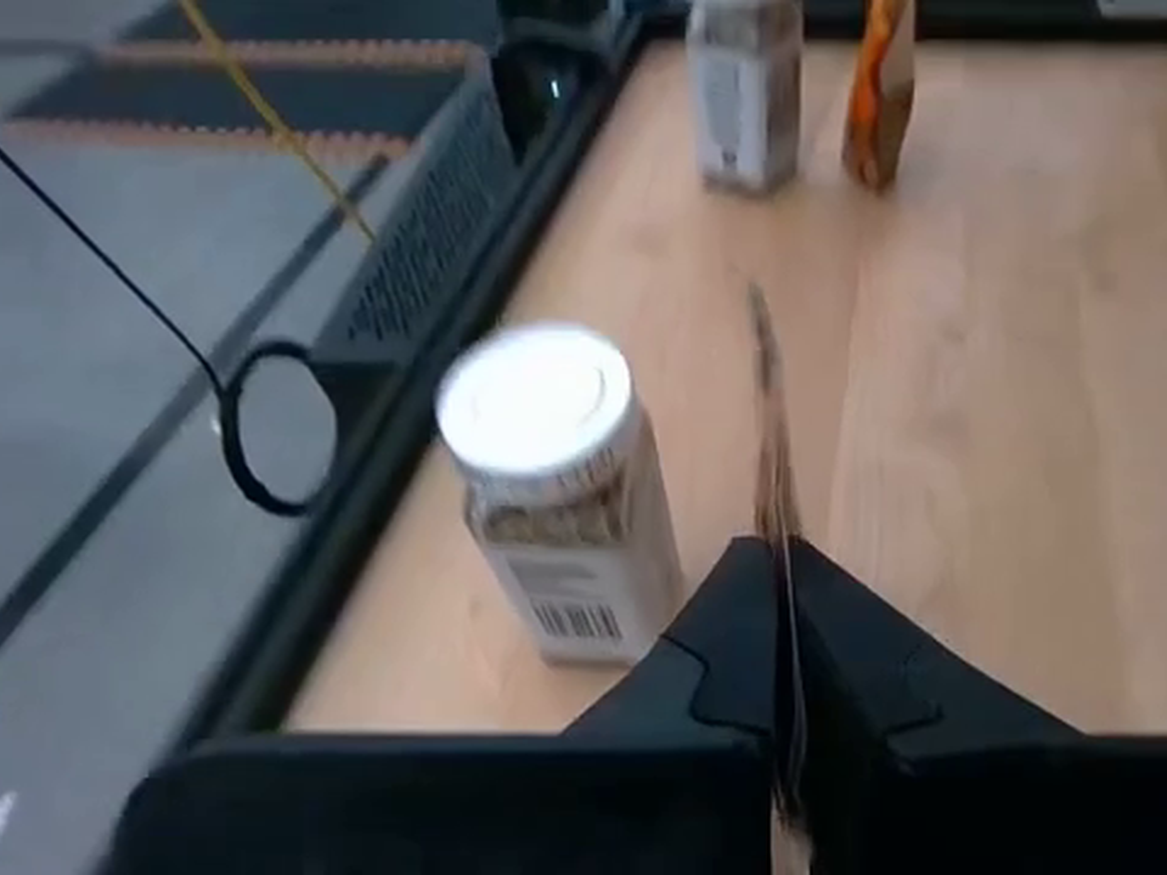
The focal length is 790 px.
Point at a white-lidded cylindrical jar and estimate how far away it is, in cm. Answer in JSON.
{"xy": [543, 424], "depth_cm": 17.5}
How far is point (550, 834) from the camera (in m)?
0.035
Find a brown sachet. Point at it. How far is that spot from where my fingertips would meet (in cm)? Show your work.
Where the fingertips would meet: pixel (772, 584), depth ≈ 11.0 cm
Brown sachet: pixel (883, 64), depth ≈ 35.2 cm
Ahead = object depth - fingertip depth = 35.2 - 11.0 = 24.2 cm
Right of the fingertips ≈ 7.3 cm
Down from the fingertips ≈ -19.0 cm
Straight-line distance = √(ahead² + right² + down²) = √(24.2² + 7.3² + (-19.0)²) = 31.6 cm
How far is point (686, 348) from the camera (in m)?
0.338
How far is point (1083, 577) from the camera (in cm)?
25.5
